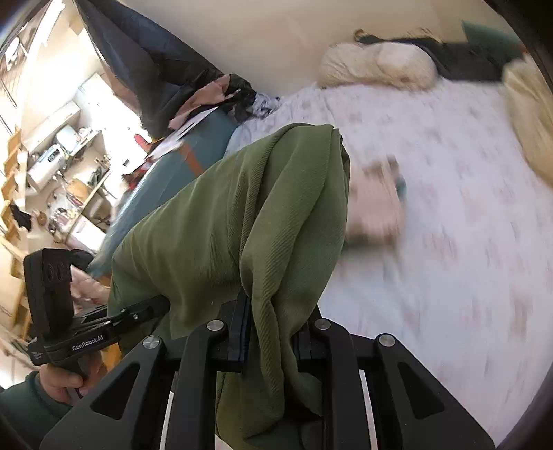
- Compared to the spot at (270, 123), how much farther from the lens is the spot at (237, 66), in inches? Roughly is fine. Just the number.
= 7
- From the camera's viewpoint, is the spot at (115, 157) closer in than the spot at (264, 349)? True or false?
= False.
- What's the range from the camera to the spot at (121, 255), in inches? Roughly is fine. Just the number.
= 7
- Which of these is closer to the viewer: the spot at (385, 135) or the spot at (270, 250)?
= spot at (270, 250)
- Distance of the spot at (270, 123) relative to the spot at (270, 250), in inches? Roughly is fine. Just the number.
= 32
